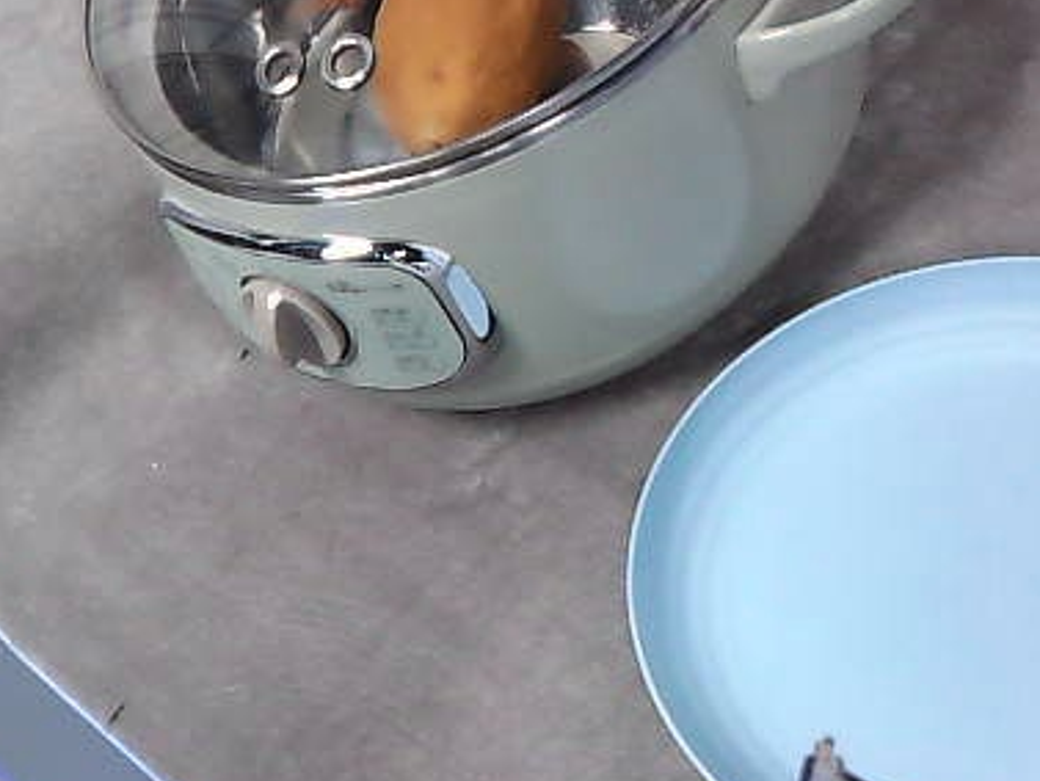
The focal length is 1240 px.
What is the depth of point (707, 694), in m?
0.38
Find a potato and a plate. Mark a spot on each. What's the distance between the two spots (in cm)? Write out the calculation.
Potato: at (470, 15), depth: about 40.4 cm
Plate: at (931, 531), depth: about 37.6 cm
Gap in the image plane: about 21.6 cm
Depth gap = 40.4 - 37.6 = 2.8 cm
Distance = sqrt(gap in the image plane^2 + depth gap^2) = sqrt(21.6^2 + 2.8^2) = 21.8 cm
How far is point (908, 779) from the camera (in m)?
0.35
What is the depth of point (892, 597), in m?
0.37
